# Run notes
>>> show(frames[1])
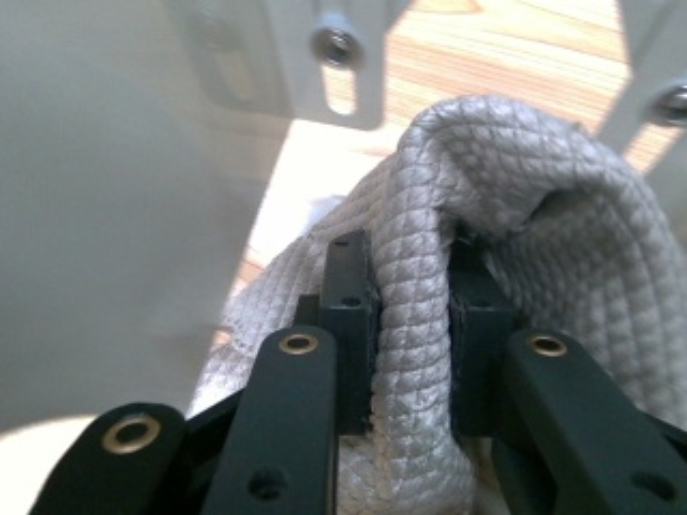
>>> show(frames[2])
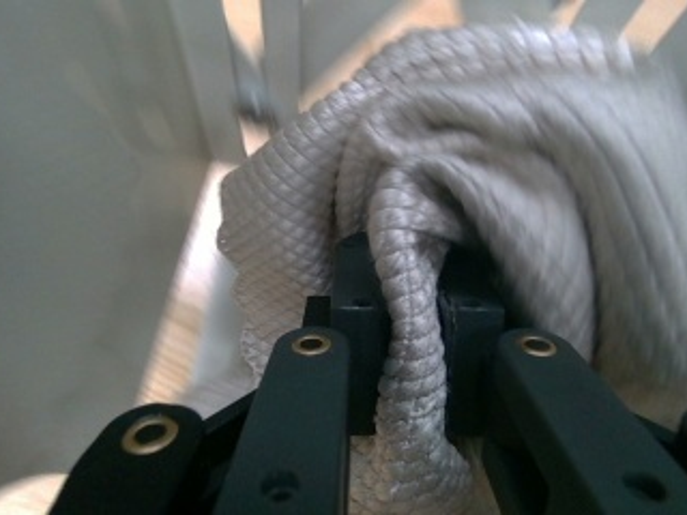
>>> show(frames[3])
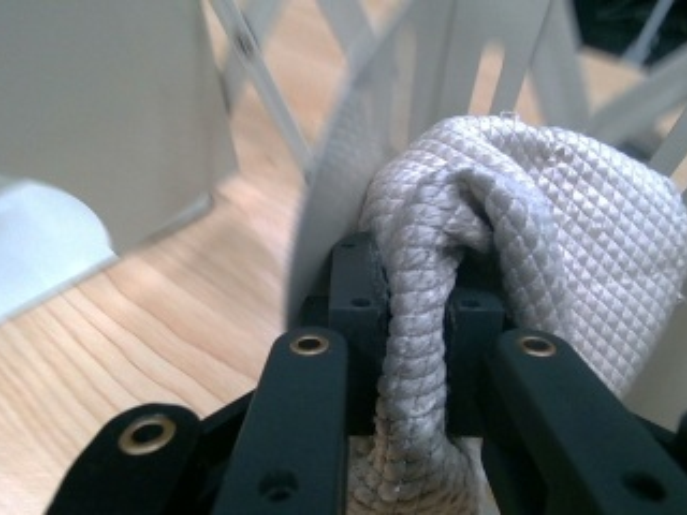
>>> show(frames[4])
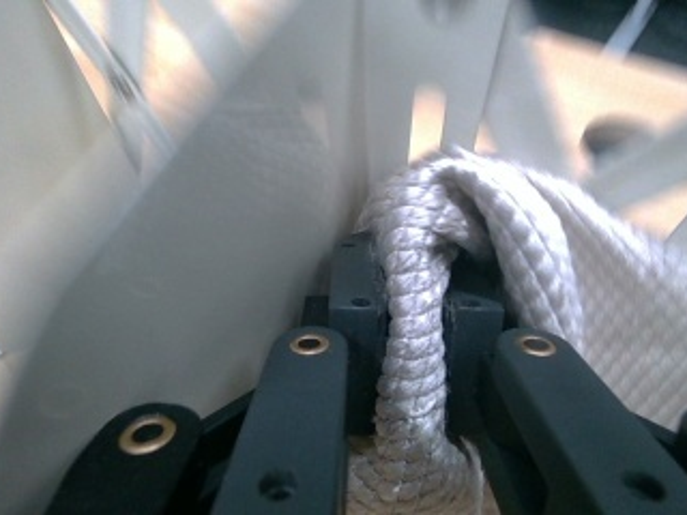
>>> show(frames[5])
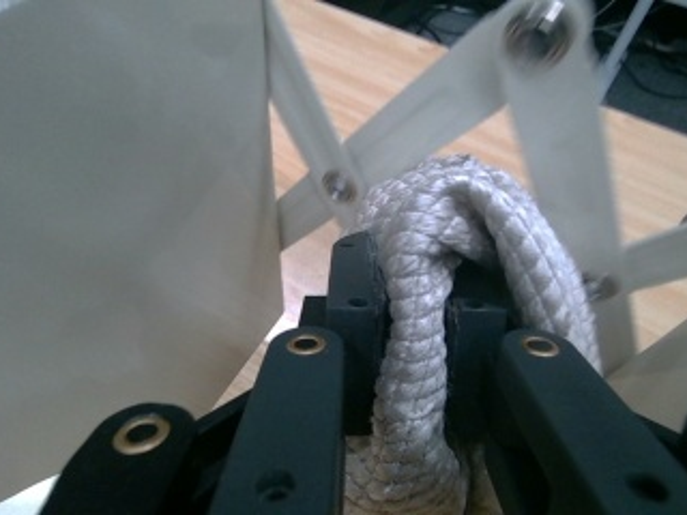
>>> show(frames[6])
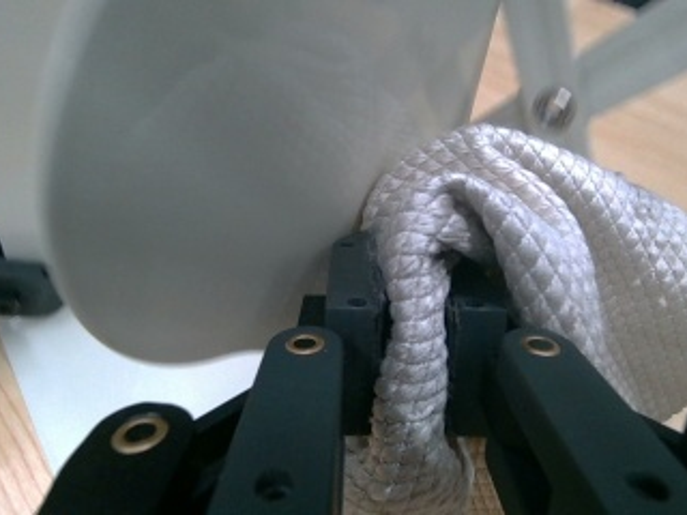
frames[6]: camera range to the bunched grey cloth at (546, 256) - 8.2 centimeters
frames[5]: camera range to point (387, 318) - 8.6 centimeters
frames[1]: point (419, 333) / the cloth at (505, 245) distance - 2.6 centimeters
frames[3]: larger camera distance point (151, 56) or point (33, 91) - Point (151, 56)
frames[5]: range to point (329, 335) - 7.4 centimeters
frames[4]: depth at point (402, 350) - 8.1 centimeters
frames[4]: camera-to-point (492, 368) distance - 7.6 centimeters
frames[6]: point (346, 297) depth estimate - 8.1 centimeters
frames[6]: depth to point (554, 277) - 8.2 centimeters
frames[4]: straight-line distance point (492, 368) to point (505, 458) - 1.4 centimeters
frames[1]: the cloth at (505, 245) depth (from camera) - 8.9 centimeters
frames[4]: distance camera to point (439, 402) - 8.1 centimeters
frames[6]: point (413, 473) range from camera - 8.1 centimeters
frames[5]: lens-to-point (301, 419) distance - 5.7 centimeters
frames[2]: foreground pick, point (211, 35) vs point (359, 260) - Point (359, 260)
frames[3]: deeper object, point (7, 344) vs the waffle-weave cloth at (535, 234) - Point (7, 344)
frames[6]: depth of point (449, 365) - 8.3 centimeters
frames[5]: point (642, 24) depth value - 161.0 centimeters
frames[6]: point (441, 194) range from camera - 8.8 centimeters
